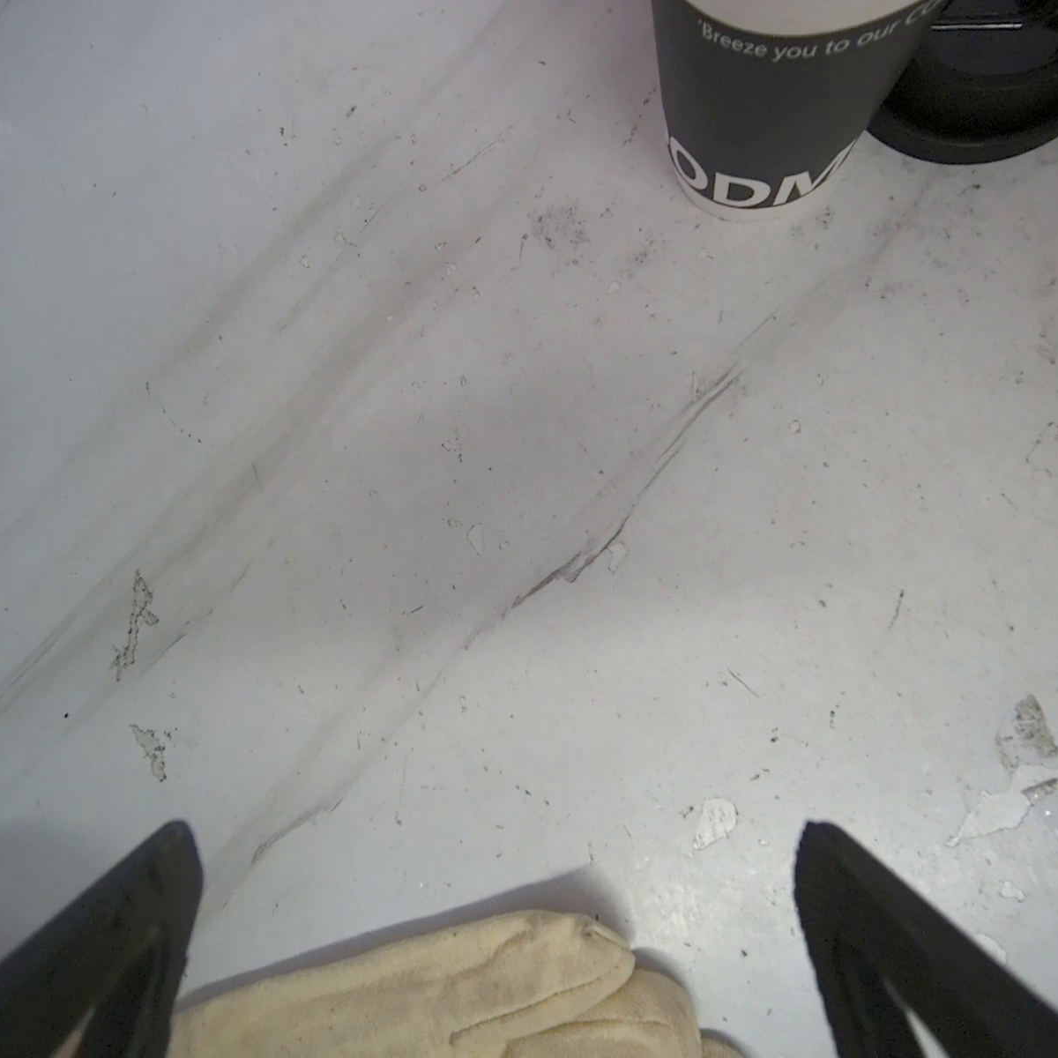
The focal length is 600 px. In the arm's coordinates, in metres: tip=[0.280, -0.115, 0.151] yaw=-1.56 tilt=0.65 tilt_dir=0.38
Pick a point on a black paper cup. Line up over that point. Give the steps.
Black paper cup: at (780, 75)
Where the gripper would land: (592, 715)
Gap right in the picture ≈ 0.061 m
Gap up in the picture ≈ 0.157 m
Picture right, in the arm's axes = (cos(yaw), sin(yaw)) = (cos(-1.56), sin(-1.56)) = (0.011, -1.000)
Picture up, in the arm's axes = (-sin(yaw), cos(yaw)) = (1.000, 0.011)
Move = gap right * picture right + gap up * picture up = 0.061 * (0.011, -1.000) + 0.157 * (1.000, 0.011) = (0.158, -0.059) m
Target = tip + move = (0.280, -0.115) + (0.158, -0.059) = (0.438, -0.174) m
Length of the move = sqrt(0.158^2 + (-0.059)^2) = 0.169 m
Lined up before moving (within 0.02 m)? 0.169 >= 0.02, so no
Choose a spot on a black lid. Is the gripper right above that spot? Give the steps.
Black lid: at (1009, 71)
Where the gripper would land: (592, 715)
Gap right in the picture ≈ 0.142 m
Gap up in the picture ≈ 0.195 m
Picture right, in the arm's axes = (cos(yaw), sin(yaw)) = (cos(-1.56), sin(-1.56)) = (0.011, -1.000)
Picture up, in the arm's axes = (-sin(yaw), cos(yaw)) = (1.000, 0.011)
Move = gap right * picture right + gap up * picture up = 0.142 * (0.011, -1.000) + 0.195 * (1.000, 0.011) = (0.197, -0.140) m
Target = tip + move = (0.280, -0.115) + (0.197, -0.140) = (0.477, -0.255) m
Length of the move = sqrt(0.197^2 + (-0.140)^2) = 0.242 m
Lined up (within 0.02 m)? 0.242 >= 0.02, so no
